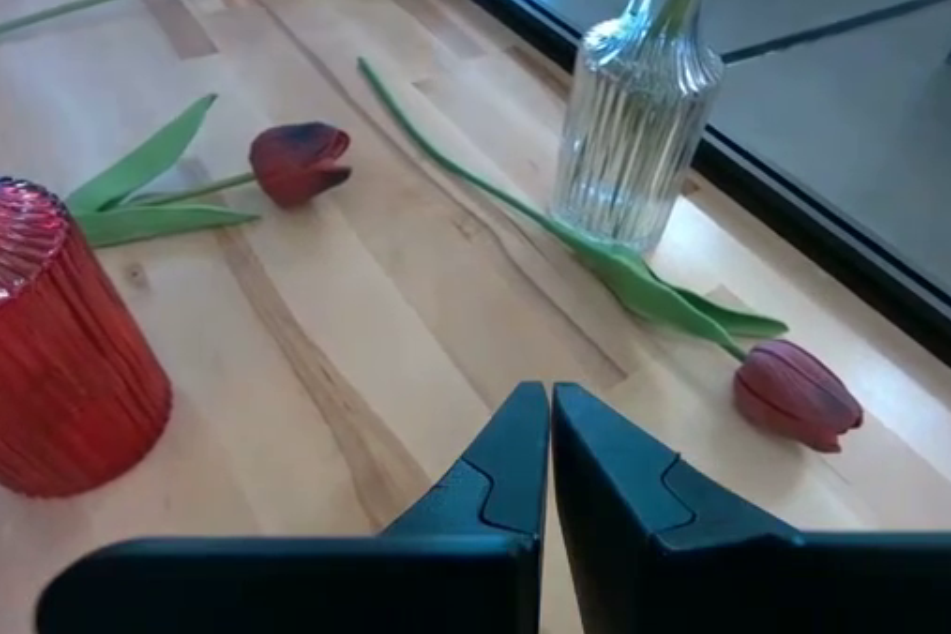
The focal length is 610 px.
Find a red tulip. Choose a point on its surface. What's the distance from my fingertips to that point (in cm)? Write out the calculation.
Where the fingertips would meet: pixel (561, 412), depth ≈ 10.9 cm
Red tulip: pixel (796, 400), depth ≈ 21.6 cm
Forward = object depth − fingertip depth = 21.6 − 10.9 = 10.7 cm
Right of the fingertips ≈ 9.4 cm
Down from the fingertips ≈ 1.4 cm
Straight-line distance = √(forward² + right² + down²) = √(10.7² + 9.4² + 1.4²) = 14.3 cm
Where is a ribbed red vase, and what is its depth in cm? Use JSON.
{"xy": [38, 381], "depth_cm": 16.1}
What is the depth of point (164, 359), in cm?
23.3
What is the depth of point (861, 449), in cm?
23.6
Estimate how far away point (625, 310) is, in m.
0.271
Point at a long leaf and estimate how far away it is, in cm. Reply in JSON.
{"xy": [653, 299], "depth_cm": 25.2}
